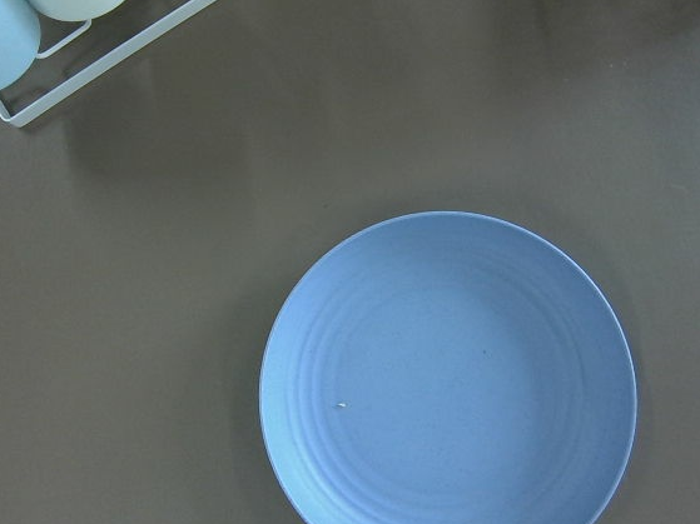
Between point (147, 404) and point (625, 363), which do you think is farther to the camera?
point (147, 404)

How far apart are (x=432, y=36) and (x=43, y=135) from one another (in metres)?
0.28

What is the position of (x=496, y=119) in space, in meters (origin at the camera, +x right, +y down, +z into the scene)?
(0.097, -0.095, 0.392)

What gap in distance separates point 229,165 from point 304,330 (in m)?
0.12

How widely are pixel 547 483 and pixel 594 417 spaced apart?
0.164ft

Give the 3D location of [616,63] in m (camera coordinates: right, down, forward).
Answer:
(0.177, -0.132, 0.392)

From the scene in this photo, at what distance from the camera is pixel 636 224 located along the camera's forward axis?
384 mm

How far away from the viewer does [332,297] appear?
1.229 feet

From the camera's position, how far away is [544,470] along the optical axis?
0.36m

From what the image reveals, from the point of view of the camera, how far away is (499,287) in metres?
0.38

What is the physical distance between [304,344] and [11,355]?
0.20m

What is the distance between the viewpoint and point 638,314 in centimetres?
38.0

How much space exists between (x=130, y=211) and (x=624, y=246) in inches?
12.92

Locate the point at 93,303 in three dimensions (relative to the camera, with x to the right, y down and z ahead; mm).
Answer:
(-173, 28, 389)

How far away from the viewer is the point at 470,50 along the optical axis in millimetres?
395

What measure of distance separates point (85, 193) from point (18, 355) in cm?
11.9

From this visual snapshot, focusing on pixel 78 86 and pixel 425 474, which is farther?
pixel 78 86

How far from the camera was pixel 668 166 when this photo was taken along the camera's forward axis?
0.39 meters

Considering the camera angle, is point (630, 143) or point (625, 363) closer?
point (625, 363)

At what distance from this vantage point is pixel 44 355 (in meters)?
0.39

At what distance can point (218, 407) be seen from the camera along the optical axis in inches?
15.04
